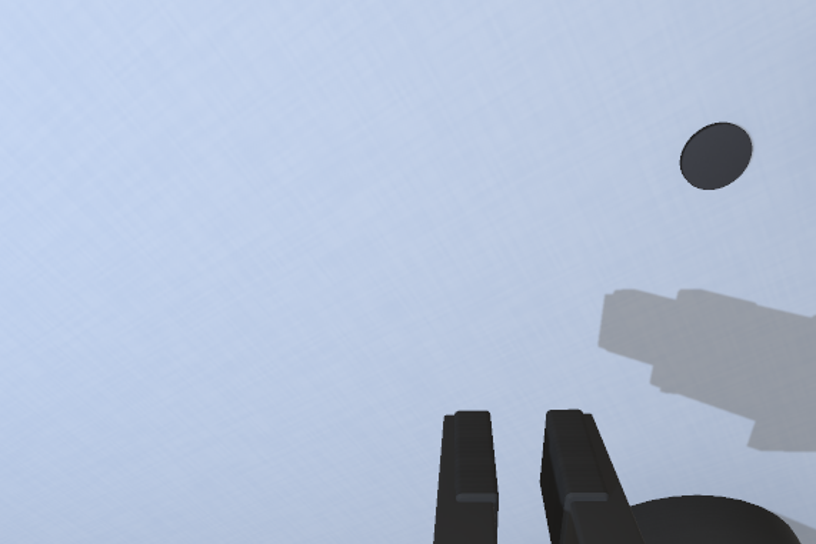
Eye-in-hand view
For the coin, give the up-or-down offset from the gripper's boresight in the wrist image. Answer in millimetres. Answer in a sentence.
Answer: On the wrist cam picture, the coin is away from where the fingers aim, vertically, by 42 mm up.
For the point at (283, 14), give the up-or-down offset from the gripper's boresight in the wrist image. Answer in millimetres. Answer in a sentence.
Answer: On the wrist cam picture, the point at (283, 14) is away from where the fingers aim, vertically, by 78 mm up.
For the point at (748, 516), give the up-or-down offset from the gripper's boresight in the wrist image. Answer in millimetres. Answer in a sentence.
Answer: On the wrist cam picture, the point at (748, 516) is away from where the fingers aim, vertically, by 106 mm down.
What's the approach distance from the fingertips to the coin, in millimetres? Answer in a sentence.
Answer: In the pointing direction, the distance still to close between the jaws and the coin is 73 mm.
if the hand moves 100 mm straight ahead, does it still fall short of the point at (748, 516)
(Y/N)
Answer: N
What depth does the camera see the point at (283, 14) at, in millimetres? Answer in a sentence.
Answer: From where the picture was taken, the point at (283, 14) is about 146 mm away.
